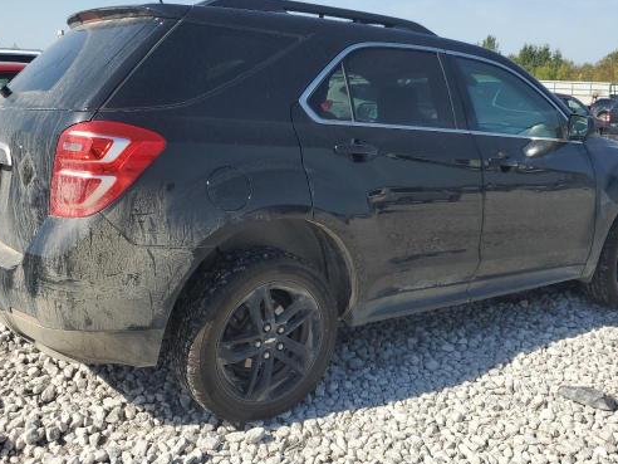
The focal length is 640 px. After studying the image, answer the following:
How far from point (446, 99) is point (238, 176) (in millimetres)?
1443

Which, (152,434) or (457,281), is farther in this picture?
(457,281)

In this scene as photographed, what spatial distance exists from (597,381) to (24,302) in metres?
2.94

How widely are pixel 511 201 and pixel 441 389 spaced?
1.14m

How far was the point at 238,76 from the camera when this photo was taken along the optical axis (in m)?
2.79

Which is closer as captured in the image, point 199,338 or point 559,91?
point 199,338

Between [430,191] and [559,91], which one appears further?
[559,91]

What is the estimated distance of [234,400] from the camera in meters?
2.87

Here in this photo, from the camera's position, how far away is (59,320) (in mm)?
2541

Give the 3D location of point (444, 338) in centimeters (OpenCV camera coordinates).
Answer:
(84, 66, 401)

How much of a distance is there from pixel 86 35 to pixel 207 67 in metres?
0.69

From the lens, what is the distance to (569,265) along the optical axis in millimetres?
4194

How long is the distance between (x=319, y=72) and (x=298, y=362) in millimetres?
1369

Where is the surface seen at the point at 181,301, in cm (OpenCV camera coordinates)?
(-55, 30, 279)

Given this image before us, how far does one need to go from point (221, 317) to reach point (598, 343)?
2.57 m

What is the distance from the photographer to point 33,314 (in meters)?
2.59

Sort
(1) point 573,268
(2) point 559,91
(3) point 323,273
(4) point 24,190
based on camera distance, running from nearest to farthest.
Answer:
(4) point 24,190 → (3) point 323,273 → (1) point 573,268 → (2) point 559,91

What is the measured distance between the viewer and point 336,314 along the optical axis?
309cm

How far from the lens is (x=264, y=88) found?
2.83 meters

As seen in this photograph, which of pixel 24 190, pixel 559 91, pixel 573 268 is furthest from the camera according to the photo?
pixel 559 91

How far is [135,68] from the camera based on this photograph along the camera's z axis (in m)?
2.59

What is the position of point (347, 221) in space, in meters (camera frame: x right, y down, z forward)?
(0.18, -0.05, 2.97)

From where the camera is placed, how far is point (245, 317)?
291 cm
